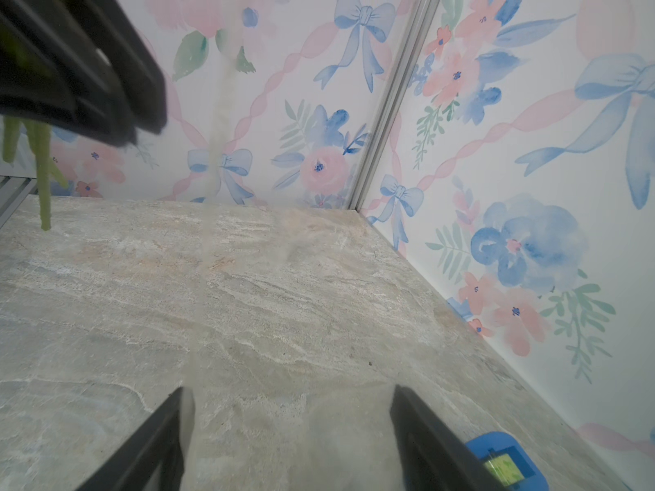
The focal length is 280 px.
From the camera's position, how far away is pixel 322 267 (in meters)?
0.515

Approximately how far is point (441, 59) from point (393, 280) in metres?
0.431

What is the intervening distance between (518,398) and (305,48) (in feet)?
2.176

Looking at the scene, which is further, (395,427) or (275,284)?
(275,284)

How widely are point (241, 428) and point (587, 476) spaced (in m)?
0.400

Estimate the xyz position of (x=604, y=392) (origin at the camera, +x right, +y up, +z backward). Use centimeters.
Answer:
(35.2, -17.7, -39.7)

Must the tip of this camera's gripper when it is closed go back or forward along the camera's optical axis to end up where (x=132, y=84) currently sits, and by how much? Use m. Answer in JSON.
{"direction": "back", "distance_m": 0.036}

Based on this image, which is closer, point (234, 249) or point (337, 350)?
point (337, 350)

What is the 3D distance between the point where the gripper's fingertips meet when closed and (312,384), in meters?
0.253

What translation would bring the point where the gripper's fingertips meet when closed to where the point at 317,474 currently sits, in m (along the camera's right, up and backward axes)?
(-0.001, -0.149, -0.161)

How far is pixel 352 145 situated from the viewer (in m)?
0.720

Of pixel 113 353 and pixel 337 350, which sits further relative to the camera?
pixel 337 350

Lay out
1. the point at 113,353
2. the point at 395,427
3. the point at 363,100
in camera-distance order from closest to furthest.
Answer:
the point at 395,427 → the point at 113,353 → the point at 363,100

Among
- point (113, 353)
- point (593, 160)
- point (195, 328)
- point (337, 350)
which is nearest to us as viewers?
point (113, 353)

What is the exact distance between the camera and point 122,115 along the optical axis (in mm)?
56

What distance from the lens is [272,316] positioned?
0.385m

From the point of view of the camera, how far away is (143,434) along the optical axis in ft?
0.227

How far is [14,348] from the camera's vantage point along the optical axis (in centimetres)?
24.3

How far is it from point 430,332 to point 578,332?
0.184 meters

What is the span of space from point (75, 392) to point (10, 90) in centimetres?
29.2

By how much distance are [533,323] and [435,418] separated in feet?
1.565

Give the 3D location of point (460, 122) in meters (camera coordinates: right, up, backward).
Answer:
(0.250, 0.221, -0.560)

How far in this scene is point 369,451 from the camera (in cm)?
28.9

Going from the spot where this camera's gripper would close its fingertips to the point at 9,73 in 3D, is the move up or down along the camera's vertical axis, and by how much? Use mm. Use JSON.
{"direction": "up", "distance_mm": 92}

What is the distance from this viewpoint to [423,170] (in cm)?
63.1

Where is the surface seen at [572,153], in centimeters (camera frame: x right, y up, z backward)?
(33.7, 11.9, -42.4)

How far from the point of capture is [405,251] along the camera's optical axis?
0.669 metres
